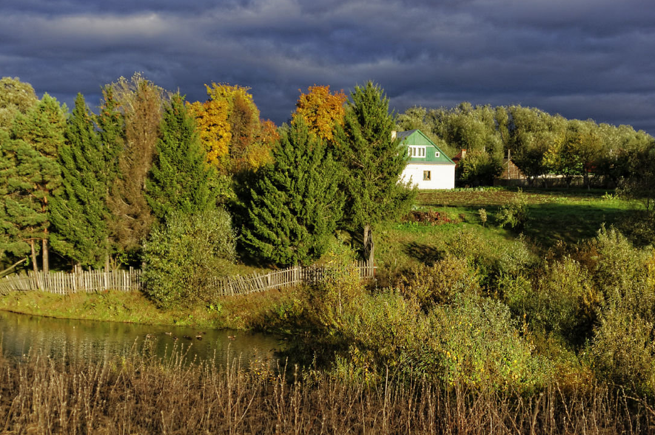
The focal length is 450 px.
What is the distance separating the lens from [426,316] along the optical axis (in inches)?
551

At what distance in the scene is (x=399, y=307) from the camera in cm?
1426

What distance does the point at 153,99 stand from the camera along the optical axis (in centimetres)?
2646

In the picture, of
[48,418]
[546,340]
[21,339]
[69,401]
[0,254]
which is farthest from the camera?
[0,254]

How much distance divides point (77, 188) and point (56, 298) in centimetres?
647

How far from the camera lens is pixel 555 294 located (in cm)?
1790

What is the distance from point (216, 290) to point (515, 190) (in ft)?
143

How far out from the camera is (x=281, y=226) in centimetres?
2553

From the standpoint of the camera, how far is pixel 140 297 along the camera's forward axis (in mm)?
25547

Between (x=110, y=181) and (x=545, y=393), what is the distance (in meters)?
24.9

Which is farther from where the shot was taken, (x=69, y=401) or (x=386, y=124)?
(x=386, y=124)

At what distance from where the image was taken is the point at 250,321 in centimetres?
2392

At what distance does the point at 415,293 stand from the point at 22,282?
915 inches

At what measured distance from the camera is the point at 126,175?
85.9ft

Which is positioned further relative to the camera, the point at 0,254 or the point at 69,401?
the point at 0,254

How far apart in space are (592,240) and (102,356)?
22.5 metres

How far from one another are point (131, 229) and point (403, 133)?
142 feet

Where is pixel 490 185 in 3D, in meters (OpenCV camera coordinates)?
(24.36, -4.78, 68.61)

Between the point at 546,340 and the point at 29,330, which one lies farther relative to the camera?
the point at 29,330

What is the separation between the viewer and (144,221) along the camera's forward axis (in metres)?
26.4

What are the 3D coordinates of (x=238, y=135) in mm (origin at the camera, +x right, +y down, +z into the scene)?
(-9645, -8849, 48811)

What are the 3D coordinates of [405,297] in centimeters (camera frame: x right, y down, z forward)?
(344, 352, 2016)

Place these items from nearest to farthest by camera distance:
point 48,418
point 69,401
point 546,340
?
point 48,418, point 69,401, point 546,340
